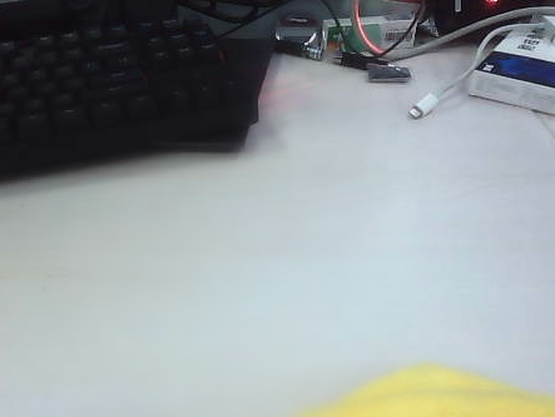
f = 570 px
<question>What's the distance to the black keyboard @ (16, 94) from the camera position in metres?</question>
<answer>Roughly 0.388 m</answer>
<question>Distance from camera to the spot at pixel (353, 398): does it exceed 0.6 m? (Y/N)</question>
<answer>N</answer>
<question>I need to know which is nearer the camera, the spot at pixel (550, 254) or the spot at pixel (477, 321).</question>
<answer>The spot at pixel (477, 321)</answer>
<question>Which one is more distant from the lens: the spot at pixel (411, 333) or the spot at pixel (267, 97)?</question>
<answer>The spot at pixel (267, 97)</answer>
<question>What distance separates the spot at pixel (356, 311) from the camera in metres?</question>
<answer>Roughly 0.290 m</answer>
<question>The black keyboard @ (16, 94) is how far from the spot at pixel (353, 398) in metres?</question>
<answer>Roughly 0.305 m</answer>
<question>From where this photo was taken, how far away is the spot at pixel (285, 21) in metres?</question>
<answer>Roughly 0.583 m</answer>
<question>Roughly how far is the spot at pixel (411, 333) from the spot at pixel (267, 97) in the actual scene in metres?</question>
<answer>Roughly 0.280 m</answer>
